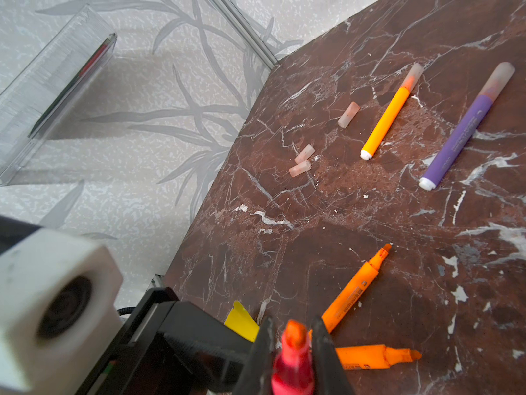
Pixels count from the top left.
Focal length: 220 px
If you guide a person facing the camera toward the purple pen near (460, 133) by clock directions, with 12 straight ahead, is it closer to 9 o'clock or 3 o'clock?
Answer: 9 o'clock
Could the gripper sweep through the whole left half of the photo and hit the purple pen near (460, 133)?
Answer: no
